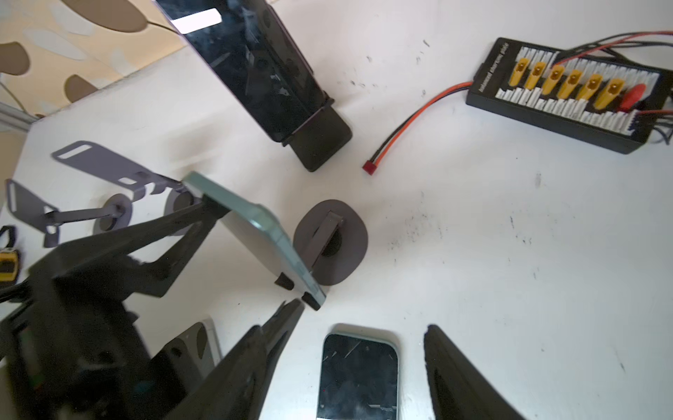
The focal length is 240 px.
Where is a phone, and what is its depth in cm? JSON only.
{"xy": [361, 363], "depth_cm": 20.8}
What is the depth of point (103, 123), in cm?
46.7
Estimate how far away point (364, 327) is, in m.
0.224
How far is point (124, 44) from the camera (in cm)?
46.7
